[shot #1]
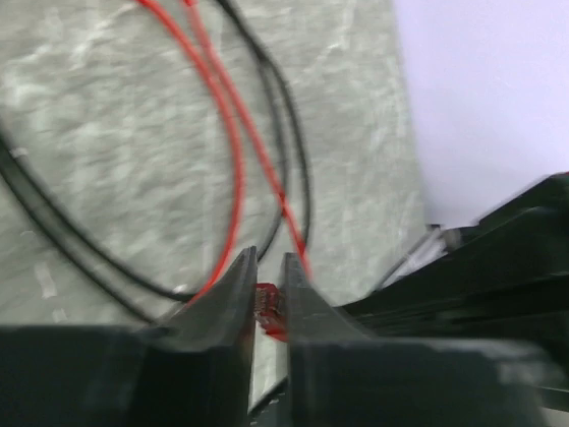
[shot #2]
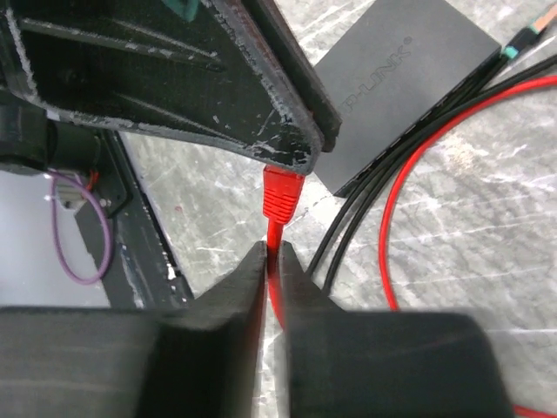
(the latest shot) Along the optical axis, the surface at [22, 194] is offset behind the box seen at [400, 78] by 11.7 inches.
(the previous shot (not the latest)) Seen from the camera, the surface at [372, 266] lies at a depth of 21.4 inches.
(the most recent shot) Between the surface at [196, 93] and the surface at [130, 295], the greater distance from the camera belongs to the surface at [130, 295].
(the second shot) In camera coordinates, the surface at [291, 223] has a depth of 13.0 inches.
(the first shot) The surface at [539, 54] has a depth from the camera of 22.6 inches.
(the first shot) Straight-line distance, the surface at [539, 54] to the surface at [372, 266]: 15.7 inches.
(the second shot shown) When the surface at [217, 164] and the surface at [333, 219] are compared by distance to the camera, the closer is the surface at [333, 219].
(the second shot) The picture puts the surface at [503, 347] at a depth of 9.6 inches.
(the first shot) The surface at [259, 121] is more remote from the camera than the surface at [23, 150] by 6.0 inches.
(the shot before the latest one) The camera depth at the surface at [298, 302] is 3.7 inches.
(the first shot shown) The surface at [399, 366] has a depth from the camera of 1.3 inches.
